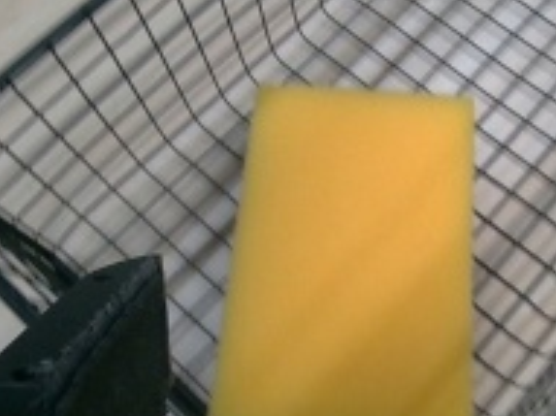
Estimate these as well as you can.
Between the spot at <420, 391> and the spot at <132, 74>, which is nearer the lens?
=> The spot at <420, 391>
Between the spot at <80, 330> and the spot at <368, 62>, which is nearer the lens?
=> The spot at <80, 330>
Between the spot at <528, 283> and the spot at <464, 56>, which is nearer the lens?
=> The spot at <528, 283>
Tell me the distance from the viewpoint to the spot at <438, 280>.
=> 0.165 metres
Can you estimate how far the spot at <528, 283> is from the spot at <132, 74>?
=> 0.161 metres
